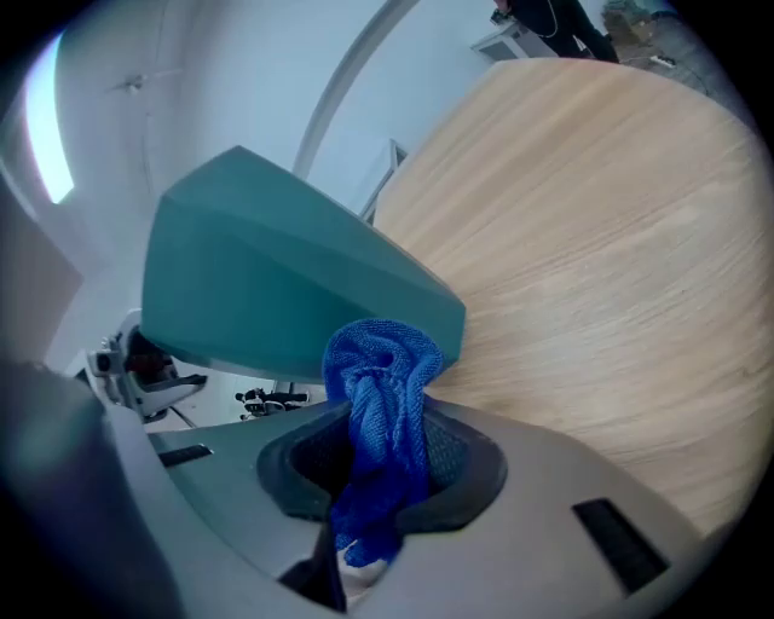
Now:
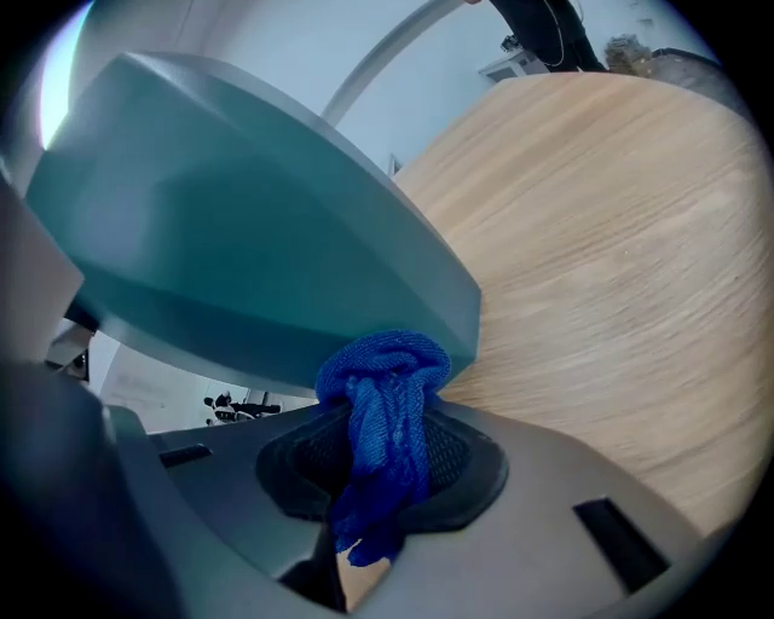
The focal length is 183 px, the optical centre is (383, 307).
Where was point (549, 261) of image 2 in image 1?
[524, 272]
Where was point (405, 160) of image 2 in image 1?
[408, 146]
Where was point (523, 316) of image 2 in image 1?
[501, 314]
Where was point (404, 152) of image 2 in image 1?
[405, 138]
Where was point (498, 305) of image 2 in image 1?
[485, 305]
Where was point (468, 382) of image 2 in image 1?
[464, 361]
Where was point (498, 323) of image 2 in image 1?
[485, 319]
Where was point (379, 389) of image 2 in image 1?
on the gripper
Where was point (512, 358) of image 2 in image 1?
[493, 345]
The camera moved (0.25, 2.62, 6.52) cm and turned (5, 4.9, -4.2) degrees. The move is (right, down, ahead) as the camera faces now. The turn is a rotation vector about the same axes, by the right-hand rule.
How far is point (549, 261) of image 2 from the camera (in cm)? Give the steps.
Match in image 1: (524, 272)
Lens distortion: too large to triangulate
Depth by eye ≈ 11.9 cm
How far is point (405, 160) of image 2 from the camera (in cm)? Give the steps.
Match in image 1: (408, 146)
Lens distortion: too large to triangulate
Depth by eye ≈ 157.1 cm
